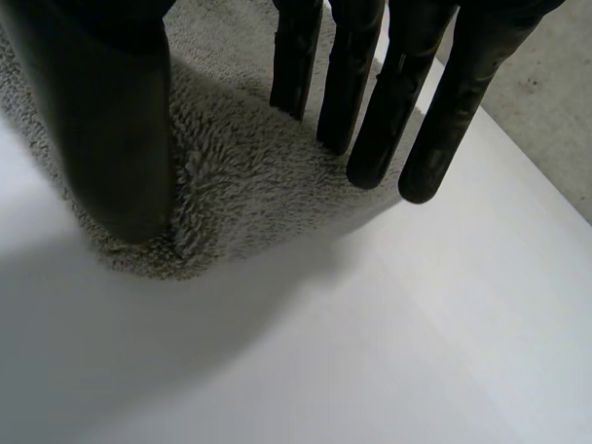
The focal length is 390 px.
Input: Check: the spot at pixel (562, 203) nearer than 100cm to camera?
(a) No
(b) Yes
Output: (b) Yes
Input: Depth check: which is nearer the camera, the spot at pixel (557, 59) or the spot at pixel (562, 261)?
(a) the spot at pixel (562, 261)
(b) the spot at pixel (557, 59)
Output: (a) the spot at pixel (562, 261)
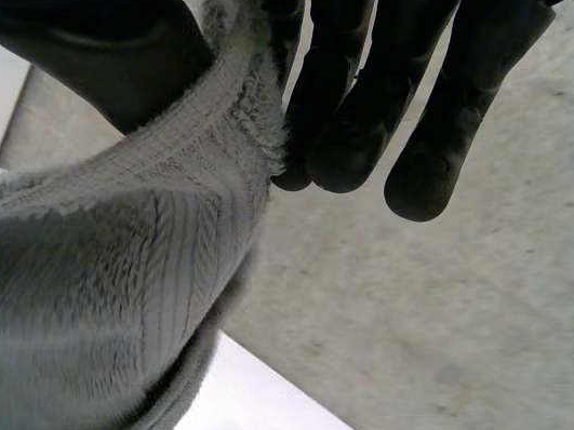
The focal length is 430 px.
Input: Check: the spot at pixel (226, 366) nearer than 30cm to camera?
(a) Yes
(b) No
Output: (b) No
